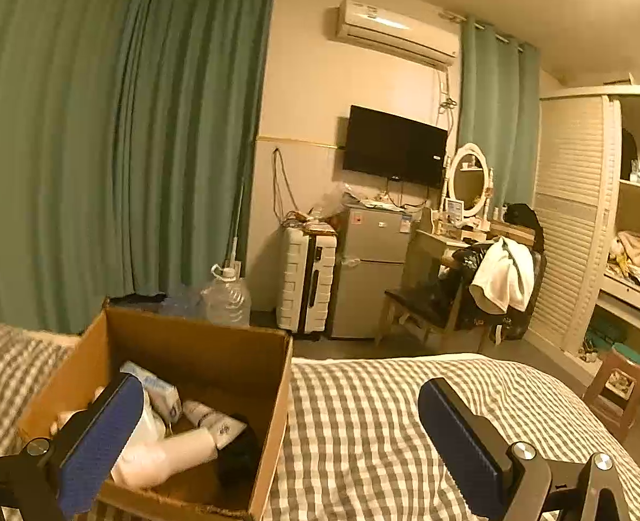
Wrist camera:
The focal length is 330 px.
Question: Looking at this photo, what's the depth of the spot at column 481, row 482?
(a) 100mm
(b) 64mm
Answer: (b)

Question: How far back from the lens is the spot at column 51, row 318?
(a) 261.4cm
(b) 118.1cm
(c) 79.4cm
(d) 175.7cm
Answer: (b)

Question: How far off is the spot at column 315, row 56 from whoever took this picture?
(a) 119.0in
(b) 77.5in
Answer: (b)

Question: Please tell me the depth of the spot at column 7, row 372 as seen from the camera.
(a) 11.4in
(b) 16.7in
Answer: (a)

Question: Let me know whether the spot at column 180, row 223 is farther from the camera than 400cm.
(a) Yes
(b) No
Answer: (b)

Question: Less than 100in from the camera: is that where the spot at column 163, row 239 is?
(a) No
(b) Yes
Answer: (b)

